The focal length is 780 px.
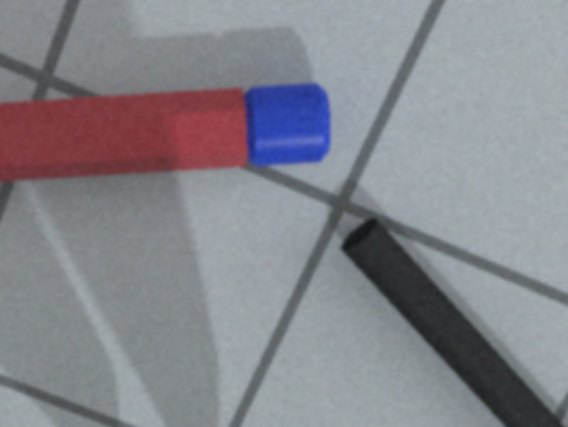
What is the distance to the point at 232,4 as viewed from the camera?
97 millimetres

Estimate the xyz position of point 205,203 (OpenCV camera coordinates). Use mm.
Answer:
(-10, -1, 102)

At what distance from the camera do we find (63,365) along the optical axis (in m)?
0.10

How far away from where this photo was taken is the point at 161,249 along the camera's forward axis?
103 millimetres

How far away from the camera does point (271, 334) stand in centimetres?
10.6

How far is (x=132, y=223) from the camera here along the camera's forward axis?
0.10 metres

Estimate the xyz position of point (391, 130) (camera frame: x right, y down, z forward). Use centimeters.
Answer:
(1.3, -1.0, 10.2)

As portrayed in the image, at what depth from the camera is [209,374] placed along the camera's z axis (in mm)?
107

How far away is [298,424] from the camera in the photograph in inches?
4.31

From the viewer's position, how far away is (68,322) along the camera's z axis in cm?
10.3

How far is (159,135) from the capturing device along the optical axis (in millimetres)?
91
